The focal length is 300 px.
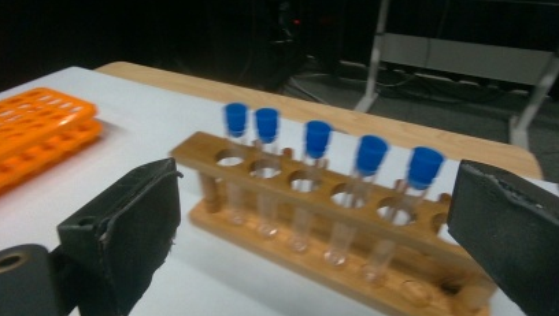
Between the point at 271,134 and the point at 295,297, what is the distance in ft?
0.410

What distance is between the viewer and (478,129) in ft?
4.965

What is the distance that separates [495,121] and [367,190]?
1.790m

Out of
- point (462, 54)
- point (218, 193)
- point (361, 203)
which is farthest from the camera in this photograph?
point (462, 54)

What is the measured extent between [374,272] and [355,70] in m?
2.106

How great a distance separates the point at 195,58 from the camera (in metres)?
1.603

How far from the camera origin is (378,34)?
4.960ft

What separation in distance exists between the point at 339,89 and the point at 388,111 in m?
0.381

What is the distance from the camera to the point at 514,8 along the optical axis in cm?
141.2

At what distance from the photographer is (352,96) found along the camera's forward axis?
1.828 m

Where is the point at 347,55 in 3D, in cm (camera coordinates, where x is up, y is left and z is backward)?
(74.1, -49.0, -213.1)

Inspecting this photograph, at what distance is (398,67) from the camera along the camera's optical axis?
6.636ft

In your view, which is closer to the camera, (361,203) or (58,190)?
(361,203)

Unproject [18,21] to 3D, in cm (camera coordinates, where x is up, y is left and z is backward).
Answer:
(46.8, 89.1, -101.7)

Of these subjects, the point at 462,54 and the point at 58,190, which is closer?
the point at 58,190

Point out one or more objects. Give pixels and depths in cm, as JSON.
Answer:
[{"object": "wooden rack", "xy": [322, 203], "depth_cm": 18.3}]

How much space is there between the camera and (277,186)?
195mm

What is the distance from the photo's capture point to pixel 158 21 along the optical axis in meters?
1.446
